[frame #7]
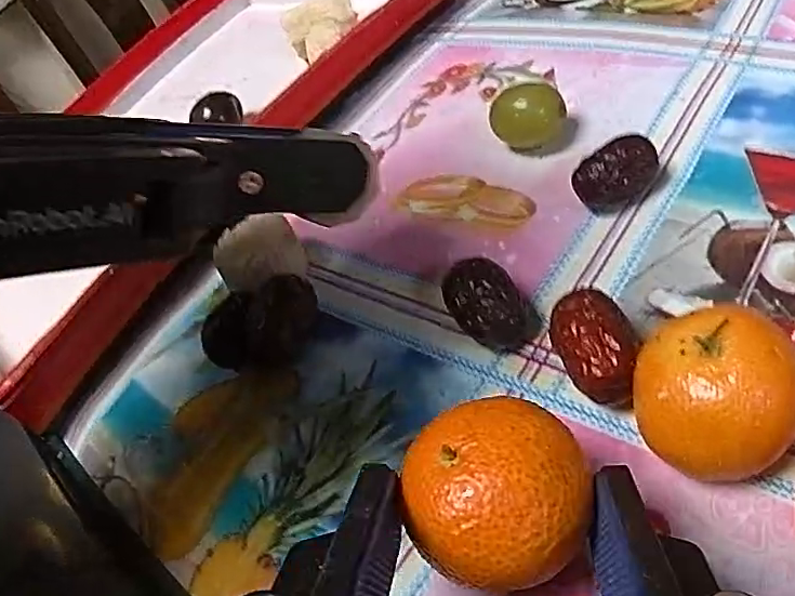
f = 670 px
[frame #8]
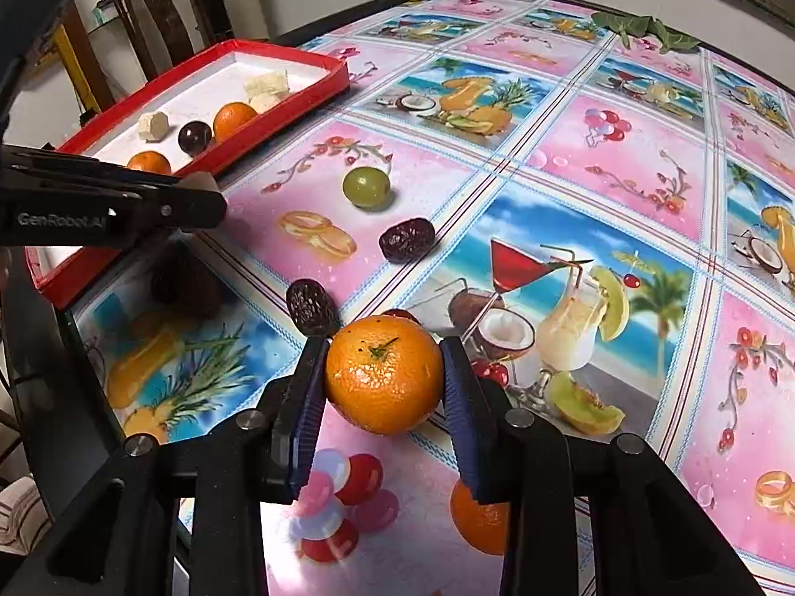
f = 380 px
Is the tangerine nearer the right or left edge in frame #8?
left
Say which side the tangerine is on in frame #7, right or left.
right
